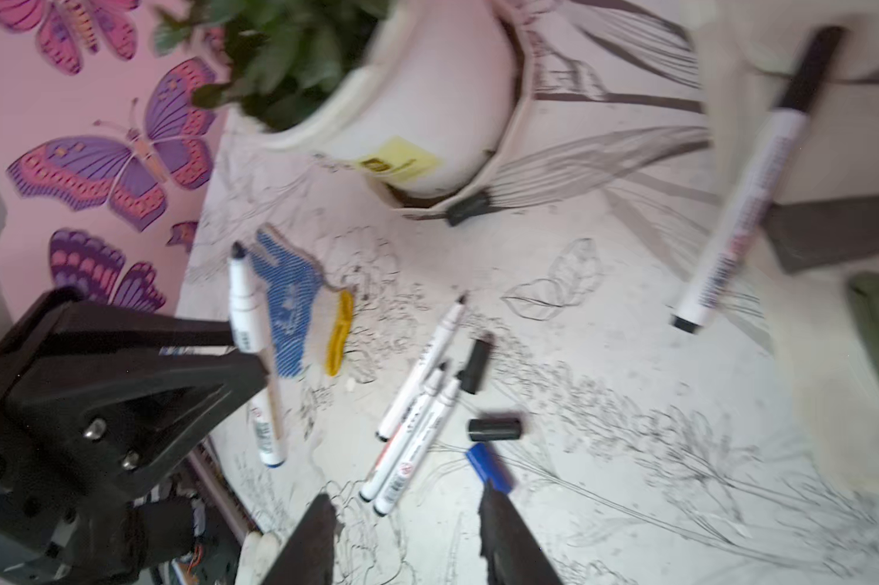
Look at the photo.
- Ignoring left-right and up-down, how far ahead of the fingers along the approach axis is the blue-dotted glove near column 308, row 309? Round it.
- 28 cm
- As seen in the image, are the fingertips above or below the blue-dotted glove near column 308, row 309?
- below
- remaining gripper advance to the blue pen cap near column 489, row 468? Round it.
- 12 cm
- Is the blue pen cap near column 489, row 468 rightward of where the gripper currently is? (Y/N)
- Y
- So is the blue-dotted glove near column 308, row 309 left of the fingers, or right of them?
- left
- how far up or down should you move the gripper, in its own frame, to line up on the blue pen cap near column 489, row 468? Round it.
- down: 13 cm
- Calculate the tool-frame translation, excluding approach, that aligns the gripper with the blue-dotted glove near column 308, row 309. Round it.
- left: 9 cm, down: 11 cm
